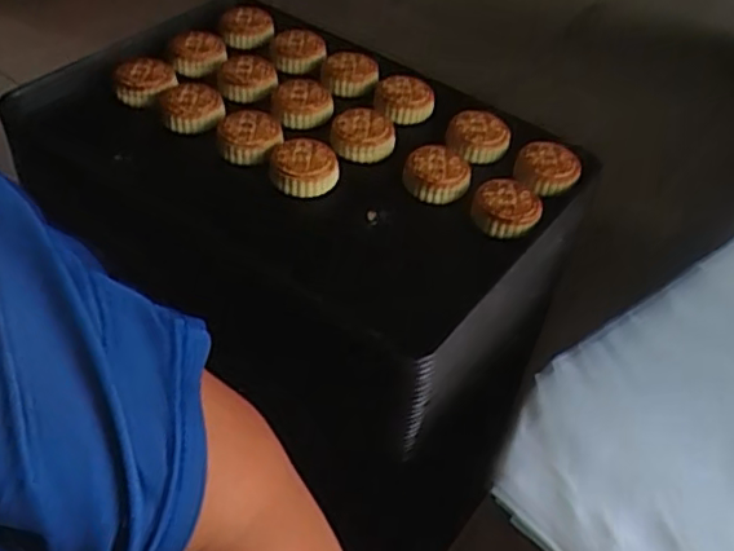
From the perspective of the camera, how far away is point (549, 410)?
71.0 centimetres

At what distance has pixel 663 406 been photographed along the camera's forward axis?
0.71 meters

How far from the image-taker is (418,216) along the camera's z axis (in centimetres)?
83.6

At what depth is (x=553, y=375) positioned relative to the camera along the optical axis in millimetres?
742

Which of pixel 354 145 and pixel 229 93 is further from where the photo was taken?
pixel 229 93

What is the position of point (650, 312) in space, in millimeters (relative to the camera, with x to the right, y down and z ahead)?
(308, 40, 796)

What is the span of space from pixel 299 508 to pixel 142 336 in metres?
0.10

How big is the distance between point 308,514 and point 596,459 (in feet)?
1.48

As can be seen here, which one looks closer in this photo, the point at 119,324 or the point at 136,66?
the point at 119,324

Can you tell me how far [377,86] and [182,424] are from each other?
0.75 meters

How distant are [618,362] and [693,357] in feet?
0.24

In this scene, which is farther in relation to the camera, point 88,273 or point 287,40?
point 287,40

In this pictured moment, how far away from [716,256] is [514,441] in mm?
371

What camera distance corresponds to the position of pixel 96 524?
0.792 ft

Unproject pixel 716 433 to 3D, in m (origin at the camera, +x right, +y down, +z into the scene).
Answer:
(0.331, 0.150, 0.692)

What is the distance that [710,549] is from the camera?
0.62 meters

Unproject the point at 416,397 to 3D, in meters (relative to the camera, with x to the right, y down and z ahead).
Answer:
(0.046, 0.112, 0.682)

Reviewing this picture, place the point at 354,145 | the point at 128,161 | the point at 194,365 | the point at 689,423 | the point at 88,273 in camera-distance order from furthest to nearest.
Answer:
the point at 128,161
the point at 354,145
the point at 689,423
the point at 194,365
the point at 88,273

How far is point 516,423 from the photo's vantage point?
2.325ft

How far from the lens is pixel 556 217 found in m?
0.77

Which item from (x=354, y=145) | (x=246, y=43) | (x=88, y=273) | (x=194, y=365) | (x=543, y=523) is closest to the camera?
(x=88, y=273)

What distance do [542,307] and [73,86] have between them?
65.5 centimetres

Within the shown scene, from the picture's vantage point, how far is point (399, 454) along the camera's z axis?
29.04 inches
